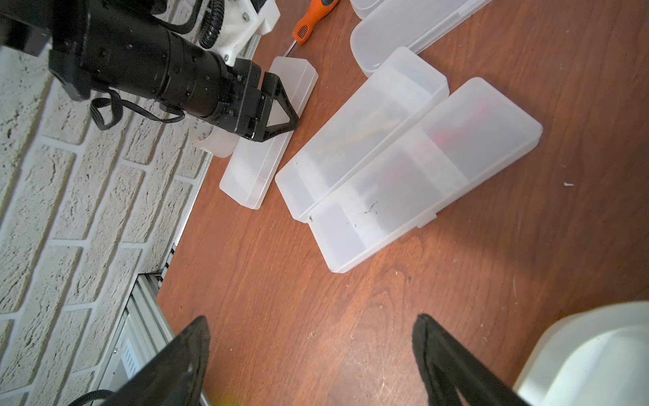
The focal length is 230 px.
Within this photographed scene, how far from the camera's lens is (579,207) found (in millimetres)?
162

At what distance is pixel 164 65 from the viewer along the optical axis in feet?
0.633

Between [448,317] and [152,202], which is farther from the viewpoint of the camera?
[152,202]

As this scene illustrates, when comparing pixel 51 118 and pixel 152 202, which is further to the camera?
pixel 152 202

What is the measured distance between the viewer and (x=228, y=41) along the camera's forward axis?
230 mm

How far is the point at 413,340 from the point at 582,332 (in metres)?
0.081

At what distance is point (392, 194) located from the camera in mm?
217

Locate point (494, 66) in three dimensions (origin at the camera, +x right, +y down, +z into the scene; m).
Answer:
(0.168, -0.115, 0.210)

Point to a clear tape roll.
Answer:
(210, 140)

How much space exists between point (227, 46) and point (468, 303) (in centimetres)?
31.2

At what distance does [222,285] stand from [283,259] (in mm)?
124

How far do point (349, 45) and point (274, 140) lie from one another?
0.158 metres

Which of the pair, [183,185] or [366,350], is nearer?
[366,350]

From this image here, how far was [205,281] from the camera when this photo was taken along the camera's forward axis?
14.73 inches

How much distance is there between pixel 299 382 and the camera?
251 mm

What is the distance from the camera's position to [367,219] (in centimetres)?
22.5

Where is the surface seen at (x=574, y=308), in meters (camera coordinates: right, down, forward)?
(0.174, 0.067, 0.151)

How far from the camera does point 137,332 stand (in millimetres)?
445
